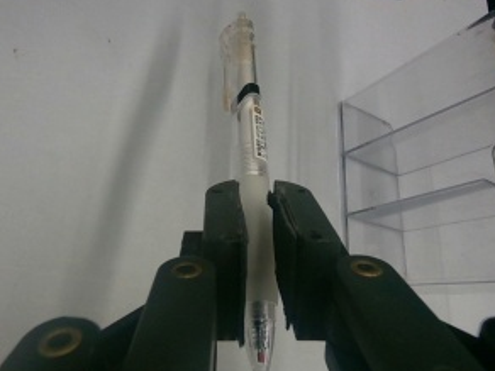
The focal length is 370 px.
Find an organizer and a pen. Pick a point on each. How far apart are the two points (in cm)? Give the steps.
Organizer: pixel (461, 144), depth ~ 16.8 cm
Pen: pixel (243, 97), depth ~ 11.6 cm
Offset in the image plane ~ 10.4 cm
Depth offset = 16.8 - 11.6 = 5.2 cm
Straight-line distance = sqrt(offset in the image plane**2 + depth offset**2) = sqrt(10.4**2 + 5.2**2) = 11.6 cm
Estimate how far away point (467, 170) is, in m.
0.164
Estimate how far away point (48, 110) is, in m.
0.154
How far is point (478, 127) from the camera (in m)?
0.164
